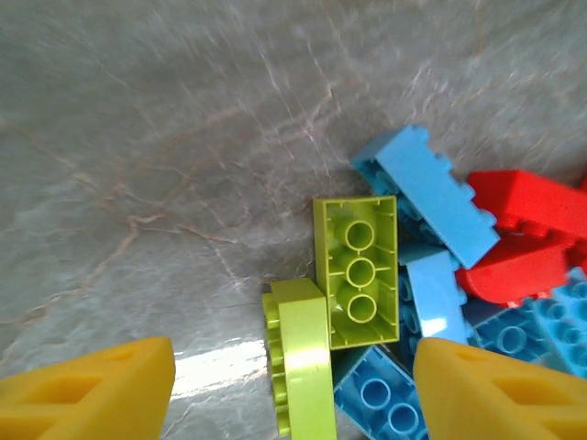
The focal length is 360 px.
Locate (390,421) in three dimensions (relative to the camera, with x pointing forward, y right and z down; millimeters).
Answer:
(155, 44, 87)

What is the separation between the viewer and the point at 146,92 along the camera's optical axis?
153mm

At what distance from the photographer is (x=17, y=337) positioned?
0.509 feet

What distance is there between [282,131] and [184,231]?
0.063 m

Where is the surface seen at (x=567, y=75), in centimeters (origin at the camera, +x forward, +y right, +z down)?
(18.3, 14.3, -7.4)

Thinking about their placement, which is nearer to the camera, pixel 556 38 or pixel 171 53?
pixel 171 53

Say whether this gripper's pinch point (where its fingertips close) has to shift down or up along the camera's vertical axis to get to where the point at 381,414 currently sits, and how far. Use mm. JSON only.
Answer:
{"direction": "down", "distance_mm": 51}

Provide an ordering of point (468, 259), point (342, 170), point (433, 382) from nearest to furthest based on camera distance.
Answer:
point (433, 382) → point (468, 259) → point (342, 170)

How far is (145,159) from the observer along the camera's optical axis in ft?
0.512

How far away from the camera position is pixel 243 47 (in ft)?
0.517

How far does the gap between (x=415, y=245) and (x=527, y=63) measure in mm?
111

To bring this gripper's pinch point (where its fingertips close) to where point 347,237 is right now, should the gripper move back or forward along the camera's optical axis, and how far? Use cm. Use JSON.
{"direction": "forward", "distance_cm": 6.5}

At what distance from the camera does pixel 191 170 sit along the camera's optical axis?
159 millimetres

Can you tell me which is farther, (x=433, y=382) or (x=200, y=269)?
(x=200, y=269)

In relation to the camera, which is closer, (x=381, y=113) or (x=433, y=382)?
(x=433, y=382)

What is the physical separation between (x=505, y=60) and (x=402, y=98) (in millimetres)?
58

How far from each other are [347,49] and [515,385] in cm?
14.7

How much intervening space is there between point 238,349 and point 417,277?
89 mm

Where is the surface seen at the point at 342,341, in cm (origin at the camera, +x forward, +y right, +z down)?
(15.6, 2.3, 5.2)

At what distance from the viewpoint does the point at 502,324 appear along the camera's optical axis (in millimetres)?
169

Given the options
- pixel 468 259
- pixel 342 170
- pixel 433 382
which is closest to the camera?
pixel 433 382

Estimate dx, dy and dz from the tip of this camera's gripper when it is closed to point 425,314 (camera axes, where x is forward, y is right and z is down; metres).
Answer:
(0.056, 0.055, 0.004)

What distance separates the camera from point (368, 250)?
0.161 metres

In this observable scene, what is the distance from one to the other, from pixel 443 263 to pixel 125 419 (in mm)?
126

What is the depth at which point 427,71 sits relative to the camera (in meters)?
0.172

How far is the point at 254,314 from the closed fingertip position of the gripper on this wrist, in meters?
0.079

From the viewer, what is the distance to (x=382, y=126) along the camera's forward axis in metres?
0.171
